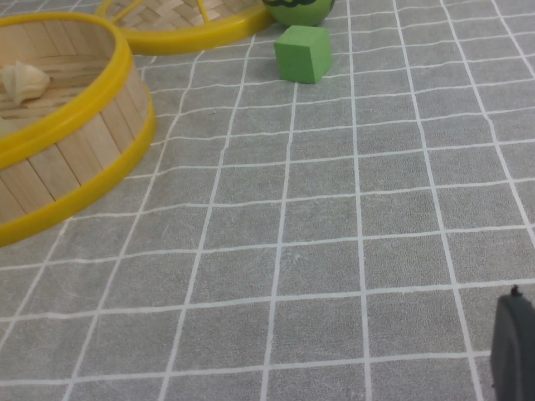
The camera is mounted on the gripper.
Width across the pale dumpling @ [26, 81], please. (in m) 0.035 m
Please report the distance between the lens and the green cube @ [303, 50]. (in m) 0.428 m
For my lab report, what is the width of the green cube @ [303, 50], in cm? 4.9 cm
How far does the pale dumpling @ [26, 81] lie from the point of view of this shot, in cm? 41.4 cm
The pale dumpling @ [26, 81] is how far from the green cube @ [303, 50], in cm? 22.7 cm
